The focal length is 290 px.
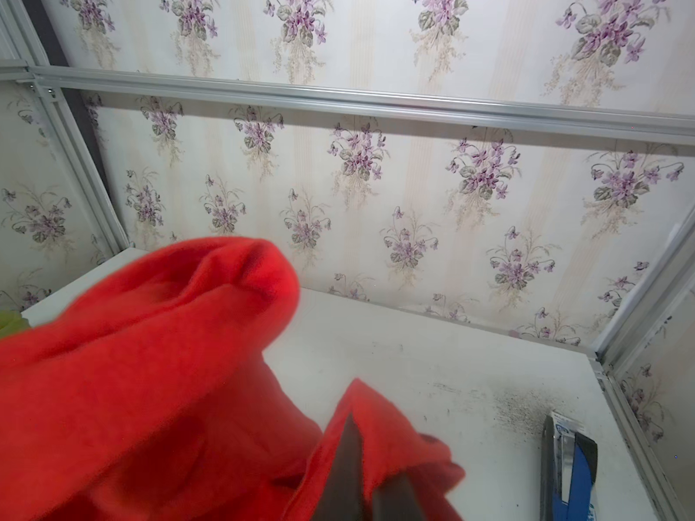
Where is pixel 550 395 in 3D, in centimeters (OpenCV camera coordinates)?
(34.6, 21.5, 48.1)

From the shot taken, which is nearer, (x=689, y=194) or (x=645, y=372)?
(x=689, y=194)

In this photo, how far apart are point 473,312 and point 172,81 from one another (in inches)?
28.88

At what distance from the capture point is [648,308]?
19.18 inches

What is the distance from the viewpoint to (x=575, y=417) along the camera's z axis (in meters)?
0.449

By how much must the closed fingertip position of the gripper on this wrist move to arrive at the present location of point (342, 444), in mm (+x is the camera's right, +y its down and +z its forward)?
(-5, -5, -19)

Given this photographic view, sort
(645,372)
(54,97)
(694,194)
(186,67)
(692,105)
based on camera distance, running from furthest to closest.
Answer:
(54,97)
(186,67)
(645,372)
(694,194)
(692,105)

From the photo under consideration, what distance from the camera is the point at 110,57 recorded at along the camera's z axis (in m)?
0.630

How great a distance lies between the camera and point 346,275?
27.05 inches

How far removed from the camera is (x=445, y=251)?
0.593m

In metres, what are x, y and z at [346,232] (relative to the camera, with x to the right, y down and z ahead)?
(0.000, -0.057, 0.646)

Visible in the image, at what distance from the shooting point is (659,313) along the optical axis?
476 mm

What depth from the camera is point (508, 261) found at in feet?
1.842

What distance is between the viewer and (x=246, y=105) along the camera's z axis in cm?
59.0

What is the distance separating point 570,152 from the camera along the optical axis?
444 millimetres

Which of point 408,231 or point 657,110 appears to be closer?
point 657,110

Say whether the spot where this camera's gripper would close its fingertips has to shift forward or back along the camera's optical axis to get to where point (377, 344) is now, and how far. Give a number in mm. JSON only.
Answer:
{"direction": "forward", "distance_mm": 470}

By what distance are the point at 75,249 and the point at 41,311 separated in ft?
0.598

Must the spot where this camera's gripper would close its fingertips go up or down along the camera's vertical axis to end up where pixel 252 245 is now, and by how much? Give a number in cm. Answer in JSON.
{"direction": "up", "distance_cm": 5.4}

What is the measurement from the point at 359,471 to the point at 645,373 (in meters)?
0.697

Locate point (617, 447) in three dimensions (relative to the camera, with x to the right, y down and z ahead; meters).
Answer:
(0.402, 0.261, 0.414)

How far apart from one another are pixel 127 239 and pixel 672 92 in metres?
1.150

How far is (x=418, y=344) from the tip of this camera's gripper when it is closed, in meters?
0.503

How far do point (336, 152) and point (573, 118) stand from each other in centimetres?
38.4

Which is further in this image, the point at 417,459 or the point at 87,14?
the point at 87,14

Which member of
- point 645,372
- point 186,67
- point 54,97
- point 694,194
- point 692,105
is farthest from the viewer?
point 54,97

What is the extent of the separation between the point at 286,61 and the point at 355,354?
1.681 feet
